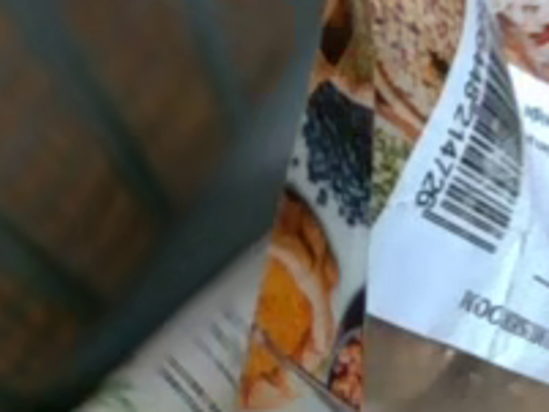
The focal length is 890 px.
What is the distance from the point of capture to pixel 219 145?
0.273m

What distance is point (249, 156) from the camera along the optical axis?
285 millimetres

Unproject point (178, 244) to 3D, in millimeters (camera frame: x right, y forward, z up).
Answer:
(-30, 277, -12)

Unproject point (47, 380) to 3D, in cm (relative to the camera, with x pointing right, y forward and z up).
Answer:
(-6.8, 26.1, -5.2)

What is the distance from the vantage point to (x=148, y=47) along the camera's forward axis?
0.205m

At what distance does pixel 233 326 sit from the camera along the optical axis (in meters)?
0.237

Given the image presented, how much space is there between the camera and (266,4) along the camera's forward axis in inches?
9.62

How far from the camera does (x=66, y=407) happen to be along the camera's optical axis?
0.918 ft

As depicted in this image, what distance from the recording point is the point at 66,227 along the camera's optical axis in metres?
0.221

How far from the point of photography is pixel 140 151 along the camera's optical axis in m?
0.230

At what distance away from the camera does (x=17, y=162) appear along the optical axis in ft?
0.610

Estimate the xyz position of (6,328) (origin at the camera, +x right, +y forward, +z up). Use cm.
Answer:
(-6.8, 22.3, -3.1)
